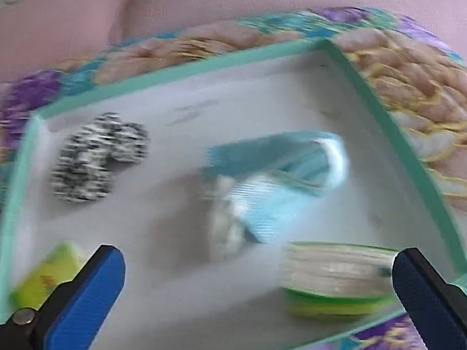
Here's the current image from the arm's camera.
If you had to point to where the leopard scrunchie is, would you point left or right of centre?
(a) right (b) left
(b) left
Which side of the leopard scrunchie, left or right from the camera's view, is farther from the blue face mask for a hand to reach in?
(a) right (b) left
(b) left
A lid slides in horizontally and hides the blue face mask only after hiding the green tissue pack. From which side of the image does it enter: right or left?
(a) left (b) right
(a) left
Would the green tissue pack get closer to the centre if the camera's view shifted right?
(a) yes (b) no
(b) no
